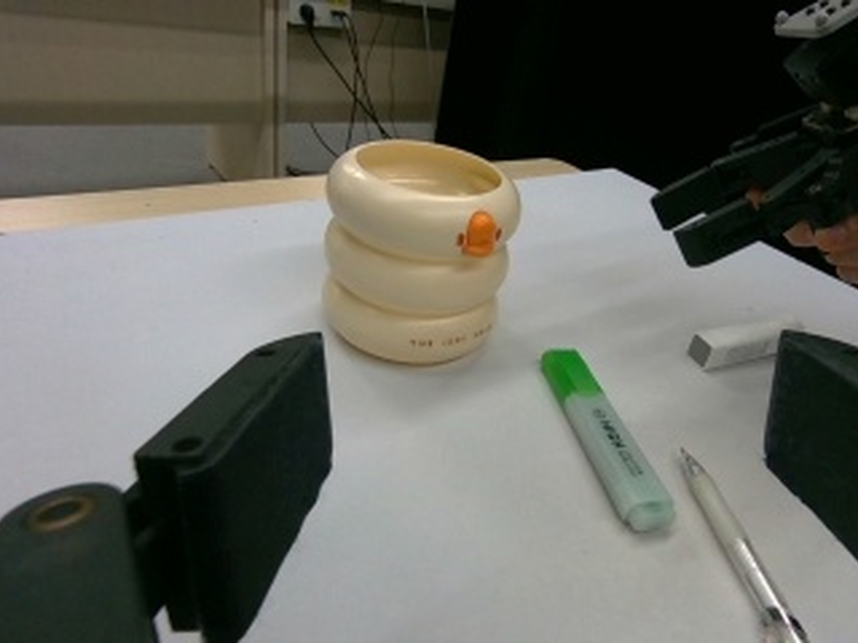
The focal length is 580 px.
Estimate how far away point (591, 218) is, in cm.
57.5
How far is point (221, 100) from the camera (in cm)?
154.9
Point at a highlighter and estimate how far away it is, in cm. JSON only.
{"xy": [607, 435], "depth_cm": 28.9}
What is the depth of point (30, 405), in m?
0.246
